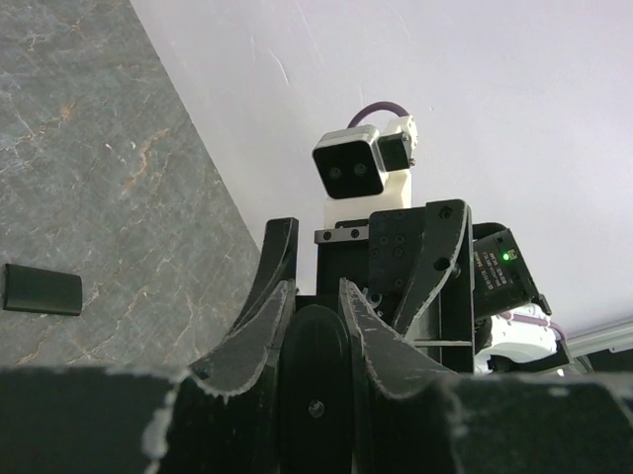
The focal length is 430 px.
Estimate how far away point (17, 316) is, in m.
0.339
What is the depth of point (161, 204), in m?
0.564
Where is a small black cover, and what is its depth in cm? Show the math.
Pixel: (41, 290)
Edges: (5, 286), (81, 293)
Span in pixels = √((81 - 5)² + (293 - 286)²) = 76 px
Actual span ≈ 6.3 cm
Depth = focal length × actual span / span in pixels = 430 × 6.3 / 76 = 35.6 cm
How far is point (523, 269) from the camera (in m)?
0.285
